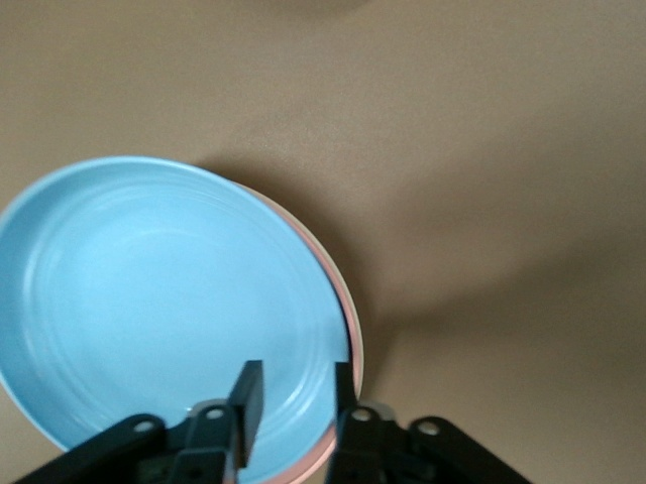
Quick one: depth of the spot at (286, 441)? 21.8 cm, roughly.
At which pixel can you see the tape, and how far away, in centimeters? The camera can't see the tape from here.
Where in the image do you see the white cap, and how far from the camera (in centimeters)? I don't see a white cap.
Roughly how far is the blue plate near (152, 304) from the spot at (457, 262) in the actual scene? Roughly 18.0 cm in a straight line.
